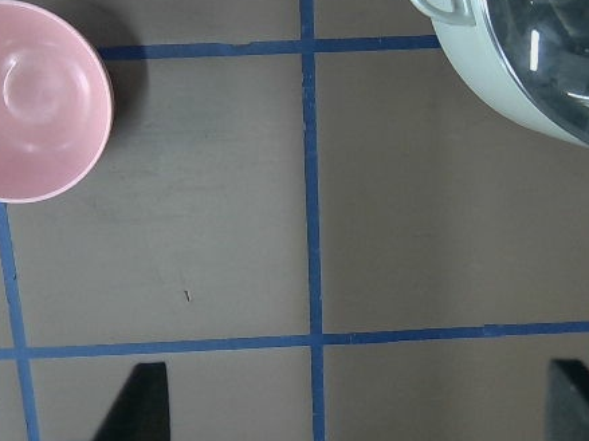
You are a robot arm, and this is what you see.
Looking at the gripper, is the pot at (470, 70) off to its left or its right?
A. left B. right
B
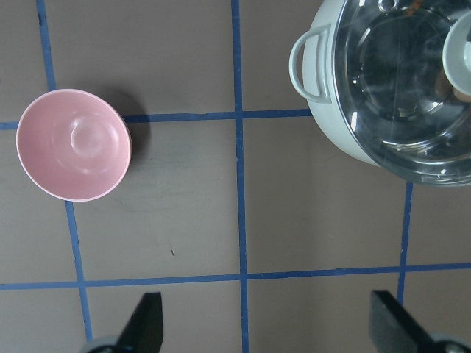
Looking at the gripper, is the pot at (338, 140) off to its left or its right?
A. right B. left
A
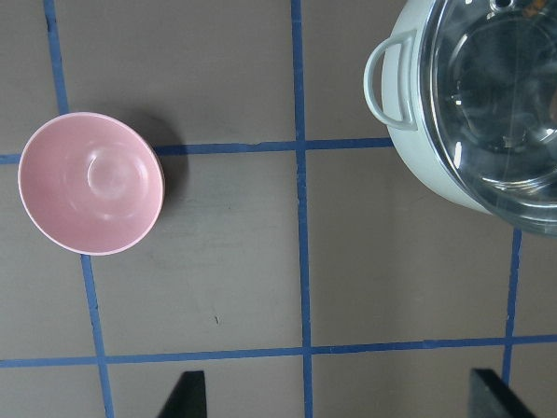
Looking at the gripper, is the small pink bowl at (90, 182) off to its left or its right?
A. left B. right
A
